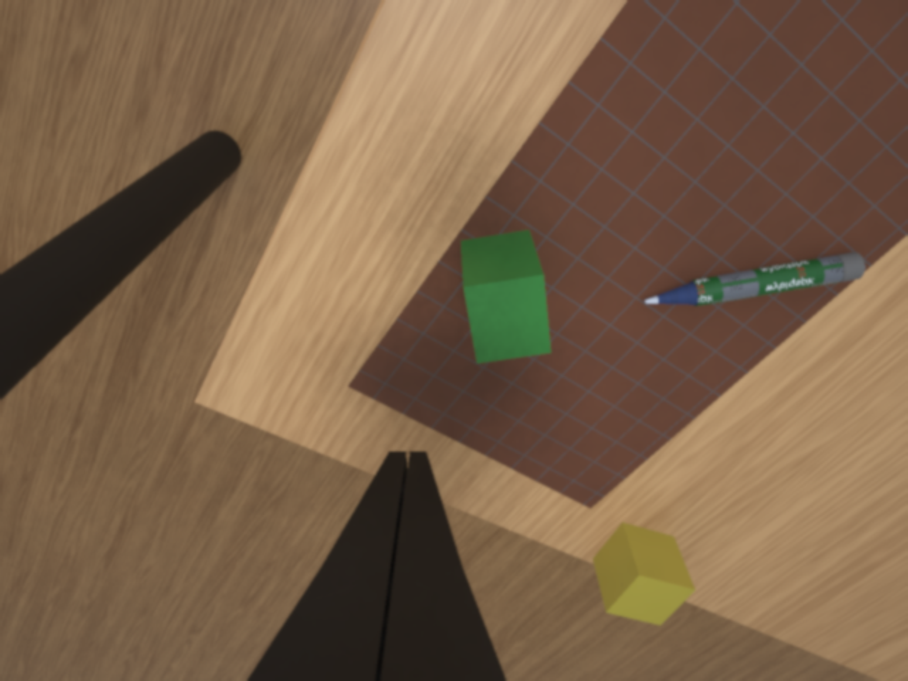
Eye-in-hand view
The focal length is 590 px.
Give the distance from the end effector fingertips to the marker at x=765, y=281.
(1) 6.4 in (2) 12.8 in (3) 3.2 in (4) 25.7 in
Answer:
2
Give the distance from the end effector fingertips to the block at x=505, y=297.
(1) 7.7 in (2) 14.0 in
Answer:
1
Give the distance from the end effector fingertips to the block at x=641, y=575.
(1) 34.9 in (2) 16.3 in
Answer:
2
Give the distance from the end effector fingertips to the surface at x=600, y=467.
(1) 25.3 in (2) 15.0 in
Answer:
2
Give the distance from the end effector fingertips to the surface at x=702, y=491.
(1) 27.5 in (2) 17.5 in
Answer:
2
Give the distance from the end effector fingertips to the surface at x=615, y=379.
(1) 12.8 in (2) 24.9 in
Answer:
1
